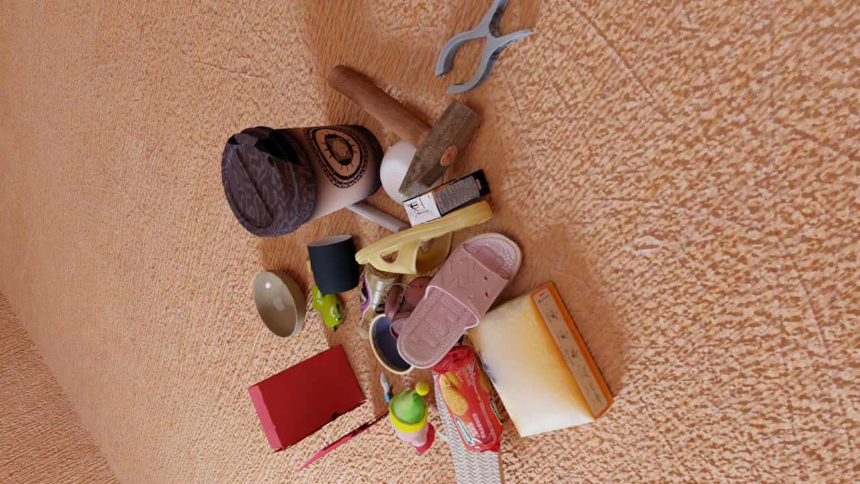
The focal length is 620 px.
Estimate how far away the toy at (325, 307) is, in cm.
124.4
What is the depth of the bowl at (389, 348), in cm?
109.6
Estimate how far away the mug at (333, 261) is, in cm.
116.6
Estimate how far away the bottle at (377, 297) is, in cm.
112.4
